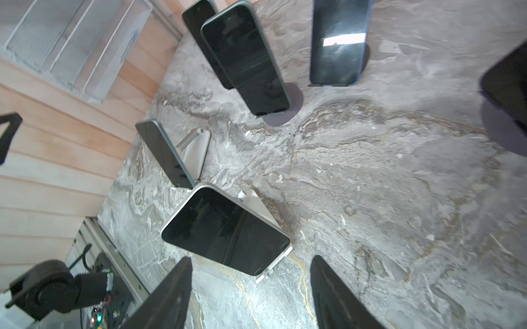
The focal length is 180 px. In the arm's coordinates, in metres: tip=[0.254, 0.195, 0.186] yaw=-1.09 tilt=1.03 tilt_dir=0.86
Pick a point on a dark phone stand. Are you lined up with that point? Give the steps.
Dark phone stand: at (277, 119)
Going straight down, the gripper lands at: (323, 259)
Offset right in the picture ≈ -0.043 m
Offset up in the picture ≈ 0.216 m
Picture right, in the arm's axes = (cos(yaw), sin(yaw)) = (cos(-1.09), sin(-1.09)) = (0.462, -0.887)
Picture up, in the arm's axes = (-sin(yaw), cos(yaw)) = (0.887, 0.462)
Move = offset right · picture right + offset up · picture up = -0.043 · (0.462, -0.887) + 0.216 · (0.887, 0.462) = (0.172, 0.138) m
New position = tip + move = (0.254, 0.195) + (0.172, 0.138) = (0.426, 0.333) m
Length of the move = √(0.172² + 0.138²) = 0.221 m
Lined up (within 0.02 m)? 0.221 ≥ 0.02, so no
